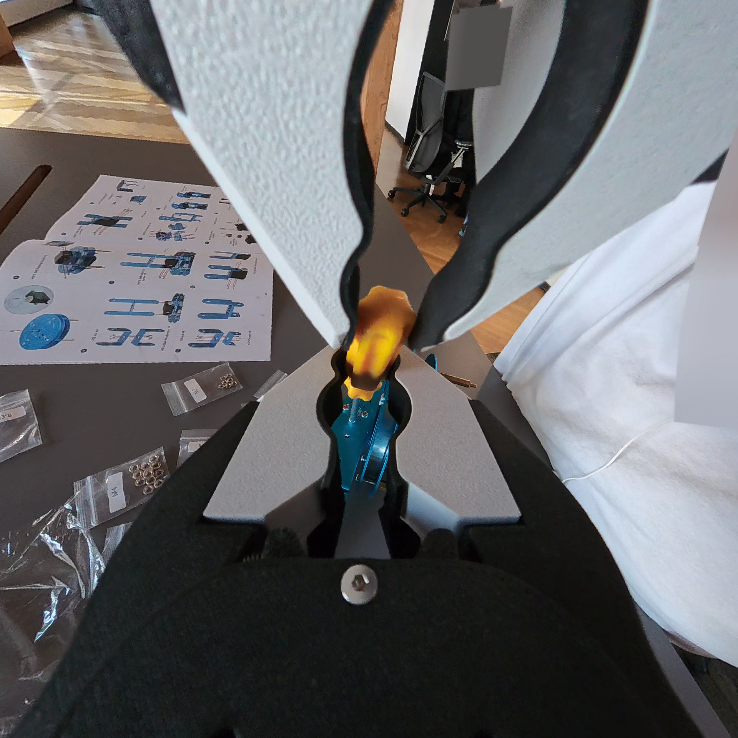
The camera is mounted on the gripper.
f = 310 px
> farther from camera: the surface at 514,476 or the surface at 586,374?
I think the surface at 586,374.
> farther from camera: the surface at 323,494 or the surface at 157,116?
I think the surface at 157,116.
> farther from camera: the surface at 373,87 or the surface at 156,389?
I think the surface at 373,87.
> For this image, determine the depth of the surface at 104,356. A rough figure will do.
Its depth is about 31 cm.
